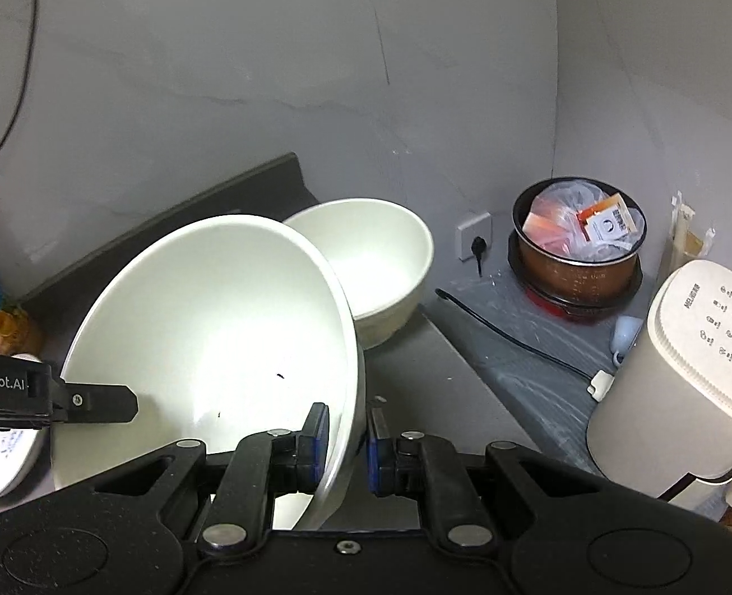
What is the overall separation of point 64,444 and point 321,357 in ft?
0.387

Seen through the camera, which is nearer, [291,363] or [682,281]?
[291,363]

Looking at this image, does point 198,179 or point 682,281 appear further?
point 198,179

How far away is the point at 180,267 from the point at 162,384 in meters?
0.057

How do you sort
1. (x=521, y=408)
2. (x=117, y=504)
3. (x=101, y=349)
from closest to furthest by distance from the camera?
(x=117, y=504), (x=101, y=349), (x=521, y=408)

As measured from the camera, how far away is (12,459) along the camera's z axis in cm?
30.5

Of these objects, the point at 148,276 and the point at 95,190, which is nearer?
the point at 148,276

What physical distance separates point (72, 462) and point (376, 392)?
227 millimetres

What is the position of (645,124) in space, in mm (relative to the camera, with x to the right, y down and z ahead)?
(470, -294, 540)

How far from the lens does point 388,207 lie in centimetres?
35.5

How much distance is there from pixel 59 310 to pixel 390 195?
0.529 m

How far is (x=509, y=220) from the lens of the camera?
83.6cm

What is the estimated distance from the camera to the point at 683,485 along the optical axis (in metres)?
0.315

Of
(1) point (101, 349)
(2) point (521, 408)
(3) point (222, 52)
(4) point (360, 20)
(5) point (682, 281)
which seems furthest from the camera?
(2) point (521, 408)

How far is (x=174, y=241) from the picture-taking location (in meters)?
0.164

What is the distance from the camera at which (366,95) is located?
1.732 feet

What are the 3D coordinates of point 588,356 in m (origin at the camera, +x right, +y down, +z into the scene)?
(0.333, 0.085, 0.557)

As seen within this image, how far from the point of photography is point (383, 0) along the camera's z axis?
1.468ft

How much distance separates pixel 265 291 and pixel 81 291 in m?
0.444

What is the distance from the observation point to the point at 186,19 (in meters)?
0.357

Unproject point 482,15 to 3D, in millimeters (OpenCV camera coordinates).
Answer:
(183, -437, 520)

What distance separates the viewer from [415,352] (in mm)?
335

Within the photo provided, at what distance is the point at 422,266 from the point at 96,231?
416mm
